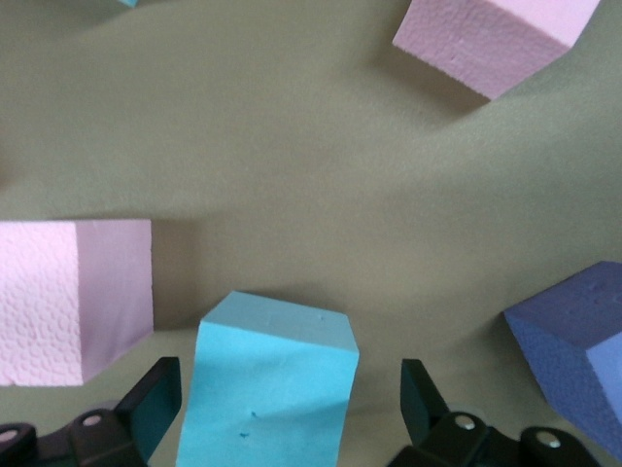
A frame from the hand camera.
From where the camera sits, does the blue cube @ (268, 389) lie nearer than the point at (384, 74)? yep
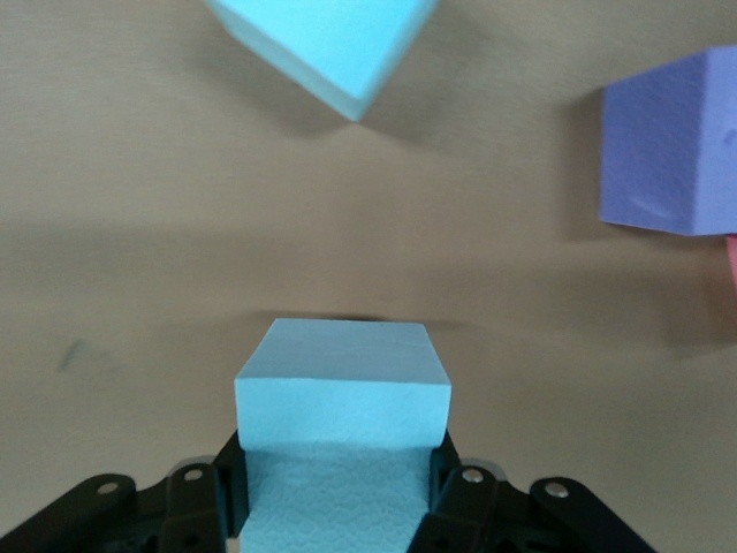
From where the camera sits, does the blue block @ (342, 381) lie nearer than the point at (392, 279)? yep
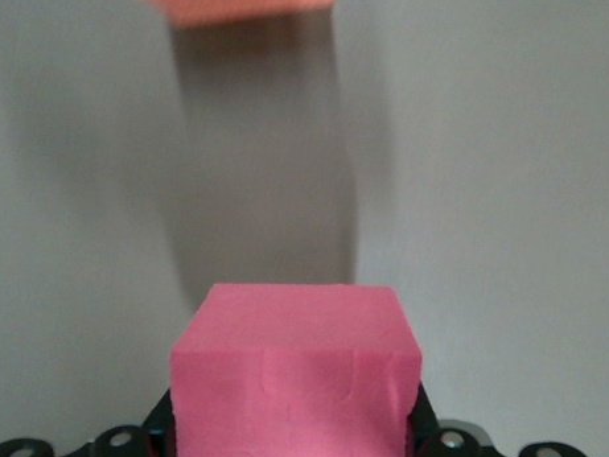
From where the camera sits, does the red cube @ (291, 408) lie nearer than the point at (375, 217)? yep
